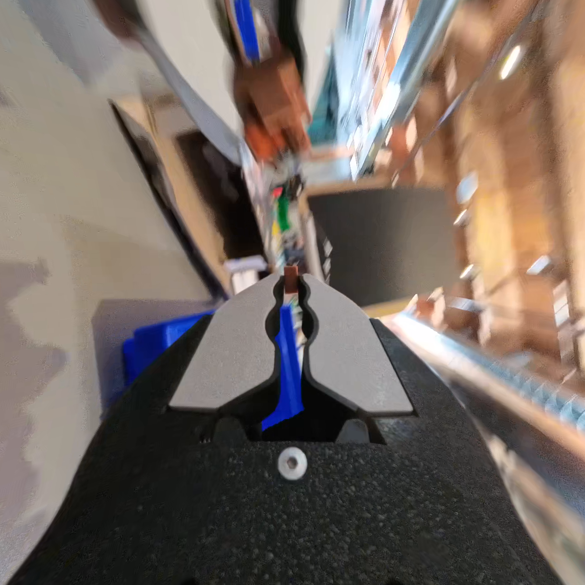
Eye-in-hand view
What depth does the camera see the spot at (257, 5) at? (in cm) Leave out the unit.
11.9
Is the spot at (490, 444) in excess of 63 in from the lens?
Yes.
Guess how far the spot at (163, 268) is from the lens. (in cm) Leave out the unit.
26.0
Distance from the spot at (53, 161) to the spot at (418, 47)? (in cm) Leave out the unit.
429.8
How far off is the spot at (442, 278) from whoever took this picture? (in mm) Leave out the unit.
665
